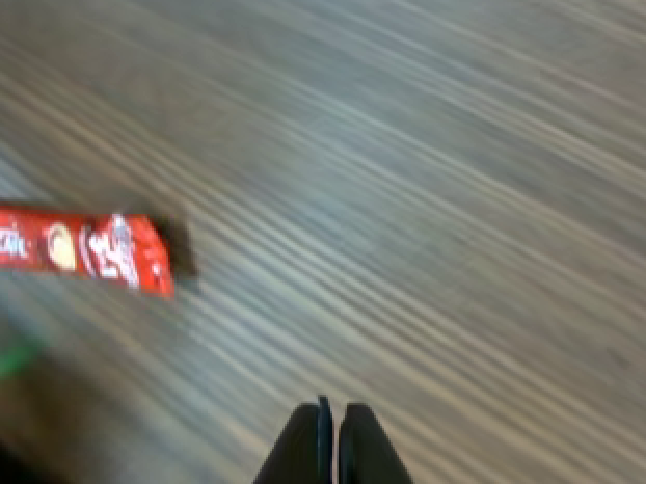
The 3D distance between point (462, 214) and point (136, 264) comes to 12.3 centimeters.
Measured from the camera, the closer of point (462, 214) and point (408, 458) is point (462, 214).
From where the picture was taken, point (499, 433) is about 21.0 centimeters away.
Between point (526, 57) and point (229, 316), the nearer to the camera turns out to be point (526, 57).
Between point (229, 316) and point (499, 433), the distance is 10.1 centimeters.
